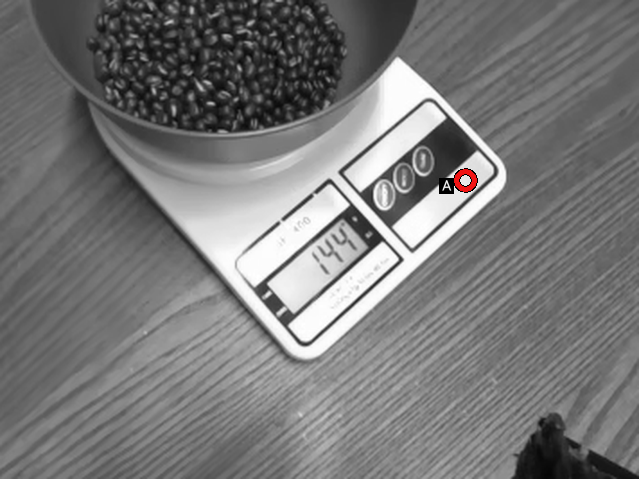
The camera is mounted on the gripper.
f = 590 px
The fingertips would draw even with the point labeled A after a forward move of 0.217 m.
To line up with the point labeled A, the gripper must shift right.
